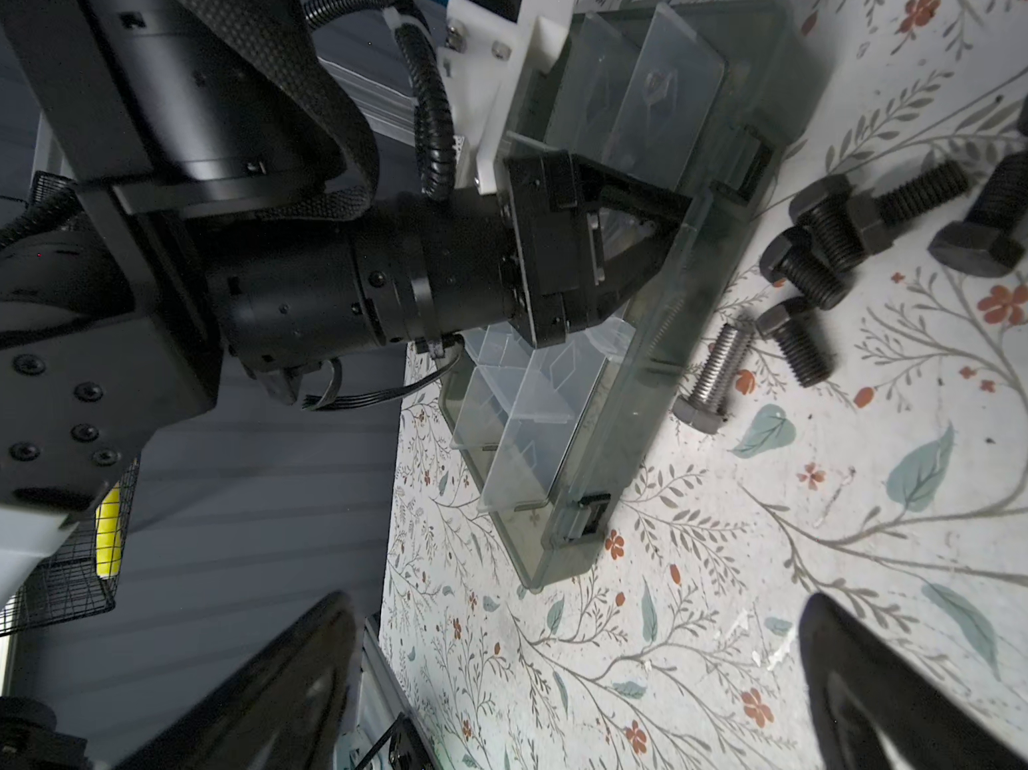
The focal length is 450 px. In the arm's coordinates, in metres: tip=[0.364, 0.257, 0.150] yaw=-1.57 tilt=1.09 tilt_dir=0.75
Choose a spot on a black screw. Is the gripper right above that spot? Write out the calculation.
Black screw: pixel (89, 392)
Where the gripper would land: (848, 549)
Offset right in the picture ≈ -0.113 m
Offset up in the picture ≈ 0.051 m
Picture right, in the arm's axes = (cos(yaw), sin(yaw)) = (cos(-1.57), sin(-1.57)) = (0.001, -1.000)
Picture up, in the arm's axes = (-sin(yaw), cos(yaw)) = (1.000, 0.001)
Move = offset right * picture right + offset up * picture up = -0.113 * (0.001, -1.000) + 0.051 * (1.000, 0.001) = (0.051, 0.113) m
Goal = tip + move = (0.364, 0.257) + (0.051, 0.113) = (0.415, 0.370) m
Distance to move = sqrt(0.051^2 + 0.113^2) = 0.124 m
Lined up (within 0.02 m)? 0.124 >= 0.02, so no
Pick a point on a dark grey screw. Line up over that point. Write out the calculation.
Dark grey screw: pixel (780, 325)
Where the gripper would land: (848, 549)
Offset right in the picture ≈ -0.005 m
Offset up in the picture ≈ 0.084 m
Picture right, in the arm's axes = (cos(yaw), sin(yaw)) = (cos(-1.57), sin(-1.57)) = (0.001, -1.000)
Picture up, in the arm's axes = (-sin(yaw), cos(yaw)) = (1.000, 0.001)
Move = offset right * picture right + offset up * picture up = -0.005 * (0.001, -1.000) + 0.084 * (1.000, 0.001) = (0.084, 0.005) m
Goal = tip + move = (0.364, 0.257) + (0.084, 0.005) = (0.448, 0.262) m
Distance to move = sqrt(0.084^2 + 0.005^2) = 0.084 m
Lined up before moving (within 0.02 m)? 0.084 >= 0.02, so no
